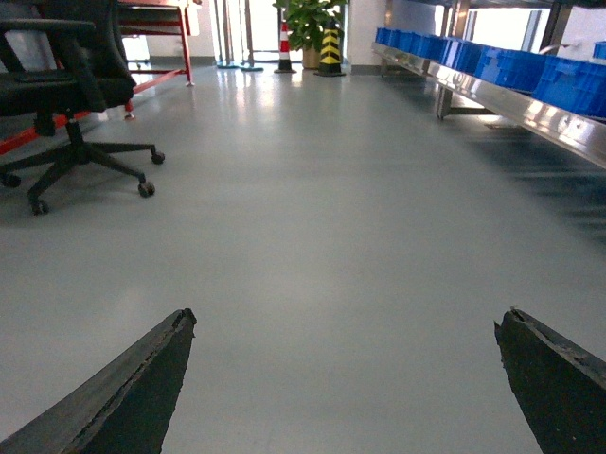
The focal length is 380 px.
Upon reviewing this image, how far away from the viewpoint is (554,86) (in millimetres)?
1352

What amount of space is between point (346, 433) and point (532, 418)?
2.196 ft

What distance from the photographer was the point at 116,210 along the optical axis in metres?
1.435

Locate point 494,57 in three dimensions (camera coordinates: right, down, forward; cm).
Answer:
(82.6, -79.9, 167.6)

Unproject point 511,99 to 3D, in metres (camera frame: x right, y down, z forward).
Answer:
(0.809, -0.547, 1.506)

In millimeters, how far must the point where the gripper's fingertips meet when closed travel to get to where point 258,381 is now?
738

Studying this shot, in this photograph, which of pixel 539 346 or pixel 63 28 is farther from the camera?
pixel 63 28

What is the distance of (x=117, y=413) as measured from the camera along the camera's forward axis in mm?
72

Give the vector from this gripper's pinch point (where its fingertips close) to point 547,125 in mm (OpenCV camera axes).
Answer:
(809, -405, 1191)

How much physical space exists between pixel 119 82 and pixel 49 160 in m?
0.478

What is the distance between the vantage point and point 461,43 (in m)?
2.021

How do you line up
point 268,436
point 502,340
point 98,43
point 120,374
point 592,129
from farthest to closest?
point 98,43 > point 592,129 > point 268,436 > point 502,340 > point 120,374

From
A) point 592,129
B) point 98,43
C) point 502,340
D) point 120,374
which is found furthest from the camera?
point 98,43

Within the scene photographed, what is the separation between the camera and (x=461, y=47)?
79.12 inches

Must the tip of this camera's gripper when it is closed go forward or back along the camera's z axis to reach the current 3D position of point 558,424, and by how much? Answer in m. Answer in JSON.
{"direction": "back", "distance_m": 0.023}

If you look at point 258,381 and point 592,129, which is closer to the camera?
point 258,381

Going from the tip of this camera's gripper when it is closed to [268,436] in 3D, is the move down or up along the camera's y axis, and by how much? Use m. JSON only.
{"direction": "down", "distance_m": 0.335}

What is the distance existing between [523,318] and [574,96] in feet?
4.993

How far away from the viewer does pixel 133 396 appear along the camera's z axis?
0.248 ft

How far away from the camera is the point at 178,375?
0.305 feet

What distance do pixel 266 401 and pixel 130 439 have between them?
720 millimetres

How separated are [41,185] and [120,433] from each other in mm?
1653

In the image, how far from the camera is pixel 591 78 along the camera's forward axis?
3.927ft

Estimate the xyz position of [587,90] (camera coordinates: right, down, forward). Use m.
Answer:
(0.897, -0.472, 1.214)

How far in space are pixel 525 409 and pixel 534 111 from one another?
157.4cm

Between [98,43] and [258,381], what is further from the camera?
[98,43]

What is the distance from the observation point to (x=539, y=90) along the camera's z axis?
1.432 metres
